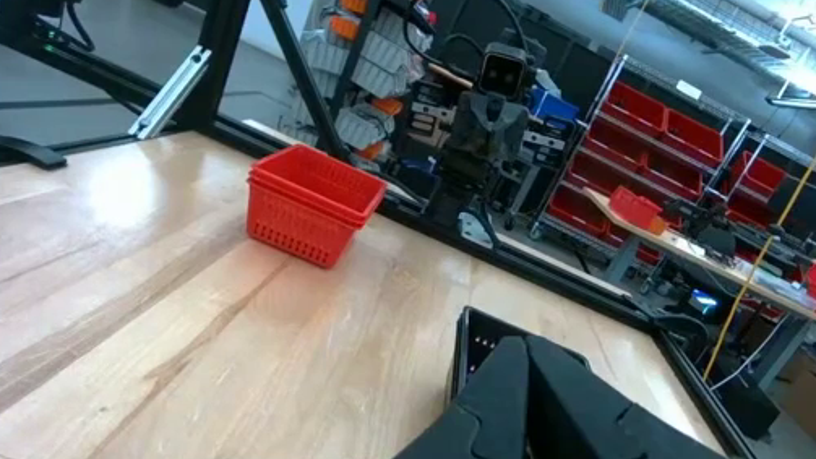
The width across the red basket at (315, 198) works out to 10.3 cm.
